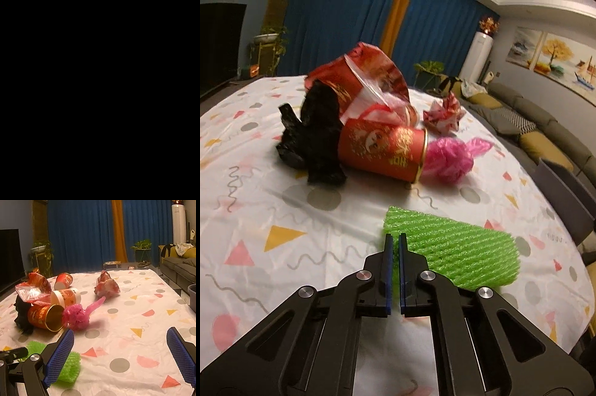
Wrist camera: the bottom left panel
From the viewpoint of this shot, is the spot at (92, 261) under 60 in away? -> Nope
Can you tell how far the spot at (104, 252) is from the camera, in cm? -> The spot at (104, 252) sits about 320.5 cm away.
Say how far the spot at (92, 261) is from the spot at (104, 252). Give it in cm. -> About 36.9 cm.
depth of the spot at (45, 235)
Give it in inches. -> Approximately 117.0 in.
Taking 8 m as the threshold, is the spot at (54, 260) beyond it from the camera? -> Nope
